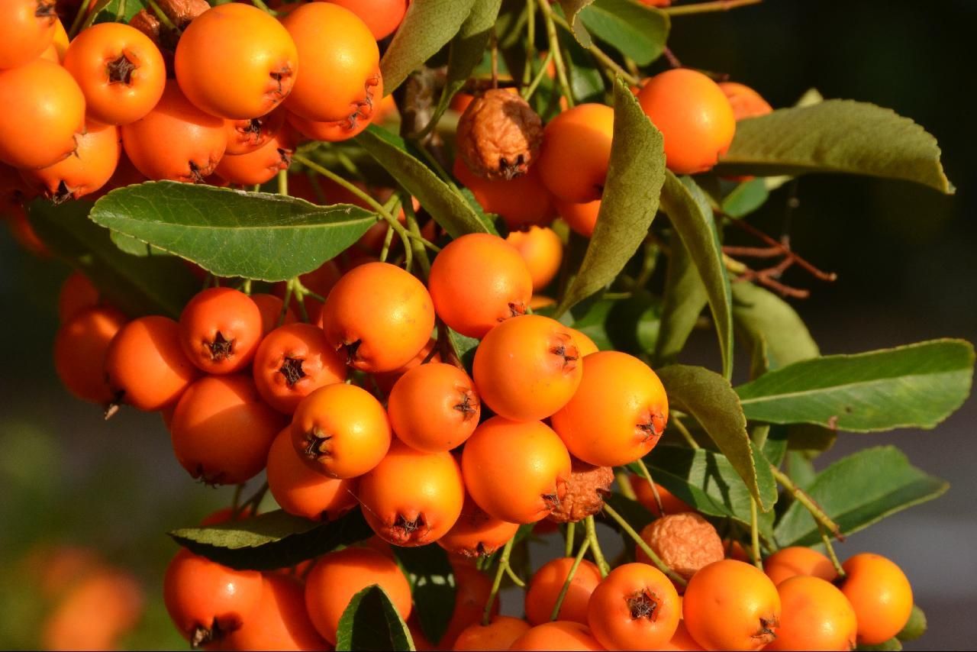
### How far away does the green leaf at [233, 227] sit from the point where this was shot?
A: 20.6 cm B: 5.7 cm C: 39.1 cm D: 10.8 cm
D

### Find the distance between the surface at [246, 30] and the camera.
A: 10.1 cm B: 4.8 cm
A

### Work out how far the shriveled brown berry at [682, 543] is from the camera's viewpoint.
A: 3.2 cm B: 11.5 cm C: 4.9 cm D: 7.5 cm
B

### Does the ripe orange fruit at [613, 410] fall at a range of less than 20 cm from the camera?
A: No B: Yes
B

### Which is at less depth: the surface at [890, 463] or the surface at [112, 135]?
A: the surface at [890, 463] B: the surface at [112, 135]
B

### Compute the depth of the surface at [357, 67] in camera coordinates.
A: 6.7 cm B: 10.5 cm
B

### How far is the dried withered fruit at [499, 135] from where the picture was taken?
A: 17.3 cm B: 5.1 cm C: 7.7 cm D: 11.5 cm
D

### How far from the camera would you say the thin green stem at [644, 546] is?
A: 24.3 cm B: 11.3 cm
B

